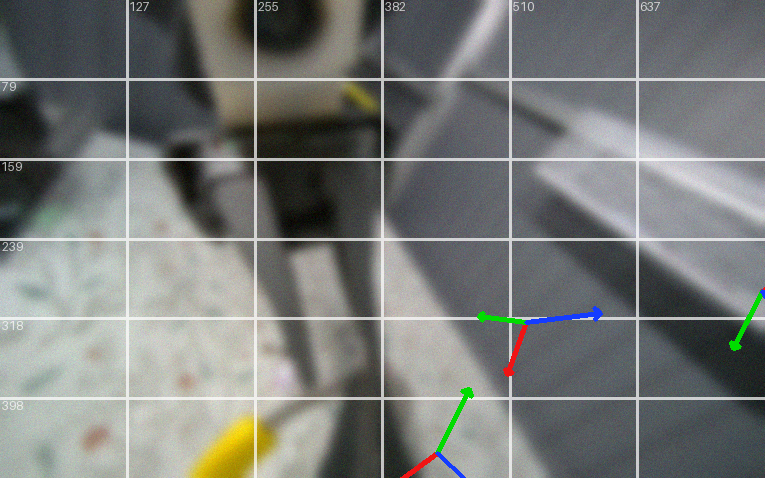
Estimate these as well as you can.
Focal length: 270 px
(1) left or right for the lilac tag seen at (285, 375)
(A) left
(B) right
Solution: (A)
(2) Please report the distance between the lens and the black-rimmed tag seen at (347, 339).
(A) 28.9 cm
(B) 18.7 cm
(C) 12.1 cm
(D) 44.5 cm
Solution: (D)
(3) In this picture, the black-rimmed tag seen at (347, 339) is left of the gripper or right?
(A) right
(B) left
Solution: (B)
